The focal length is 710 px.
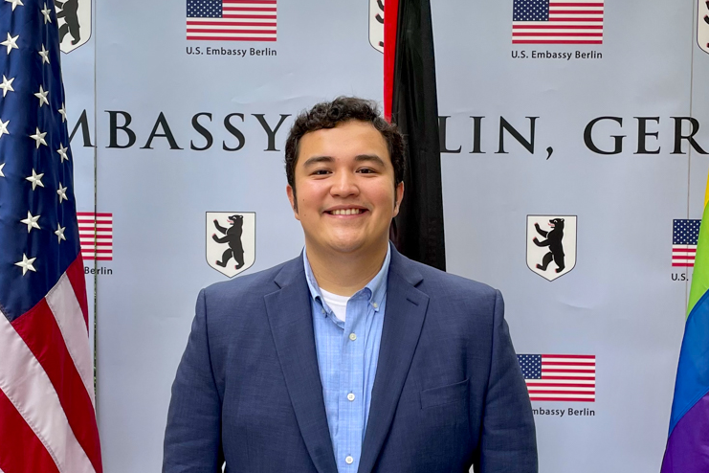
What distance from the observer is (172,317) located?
247 centimetres

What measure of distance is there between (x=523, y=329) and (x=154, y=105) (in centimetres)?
150

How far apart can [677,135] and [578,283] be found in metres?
0.61

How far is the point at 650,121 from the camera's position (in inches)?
96.8

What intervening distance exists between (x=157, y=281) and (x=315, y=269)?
115 cm

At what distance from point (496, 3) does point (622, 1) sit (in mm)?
427

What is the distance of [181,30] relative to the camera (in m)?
2.43

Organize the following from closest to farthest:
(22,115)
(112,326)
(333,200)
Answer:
(333,200), (22,115), (112,326)

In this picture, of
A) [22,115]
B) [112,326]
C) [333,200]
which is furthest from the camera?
[112,326]

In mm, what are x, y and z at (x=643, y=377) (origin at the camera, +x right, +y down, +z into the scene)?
(1004, 491, 2501)

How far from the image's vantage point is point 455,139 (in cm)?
247

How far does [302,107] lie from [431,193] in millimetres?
669

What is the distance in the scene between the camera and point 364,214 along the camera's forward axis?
55.2 inches

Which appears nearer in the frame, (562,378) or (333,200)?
(333,200)

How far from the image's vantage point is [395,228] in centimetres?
207

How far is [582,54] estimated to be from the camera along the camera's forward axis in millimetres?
2458

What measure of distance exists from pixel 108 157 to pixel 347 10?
0.96 m

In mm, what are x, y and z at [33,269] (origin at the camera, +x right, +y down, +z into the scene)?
(-854, 88, 1882)

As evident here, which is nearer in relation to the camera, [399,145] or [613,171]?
[399,145]

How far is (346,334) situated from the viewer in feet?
4.69

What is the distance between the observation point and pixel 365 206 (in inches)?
55.3

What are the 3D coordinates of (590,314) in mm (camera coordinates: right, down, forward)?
(820, 271, 2493)
